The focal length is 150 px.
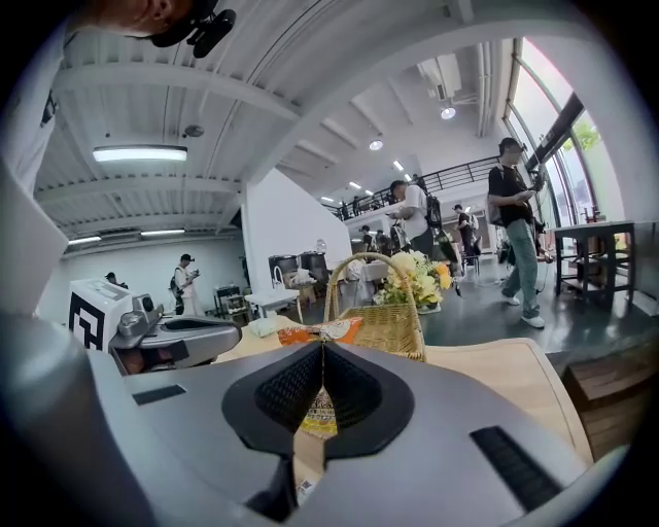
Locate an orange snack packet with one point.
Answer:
(318,334)

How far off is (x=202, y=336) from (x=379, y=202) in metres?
6.918

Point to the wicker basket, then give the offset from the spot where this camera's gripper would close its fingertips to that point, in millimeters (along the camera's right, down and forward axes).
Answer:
(389,325), offset (133, 69, 183)

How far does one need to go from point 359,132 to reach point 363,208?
10.179 feet

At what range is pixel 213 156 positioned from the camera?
1.659 metres

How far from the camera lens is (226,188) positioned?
2334 mm

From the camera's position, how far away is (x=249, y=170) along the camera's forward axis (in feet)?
7.014

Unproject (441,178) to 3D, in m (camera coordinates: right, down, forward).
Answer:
(3.977, -3.026, 4.298)

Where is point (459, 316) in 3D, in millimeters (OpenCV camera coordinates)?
(1463, 565, 1366)

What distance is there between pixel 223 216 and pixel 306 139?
412.5cm

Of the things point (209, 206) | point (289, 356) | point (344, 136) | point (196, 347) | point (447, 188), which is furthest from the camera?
point (344, 136)

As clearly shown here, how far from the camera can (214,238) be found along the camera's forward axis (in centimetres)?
412.2

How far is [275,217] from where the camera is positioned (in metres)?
3.100

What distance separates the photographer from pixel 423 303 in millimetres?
333

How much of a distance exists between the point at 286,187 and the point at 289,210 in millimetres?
611

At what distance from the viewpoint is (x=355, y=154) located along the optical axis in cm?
586.2

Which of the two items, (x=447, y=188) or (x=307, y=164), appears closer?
(x=447, y=188)

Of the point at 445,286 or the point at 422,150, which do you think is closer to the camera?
the point at 445,286

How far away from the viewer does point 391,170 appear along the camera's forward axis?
5539 mm
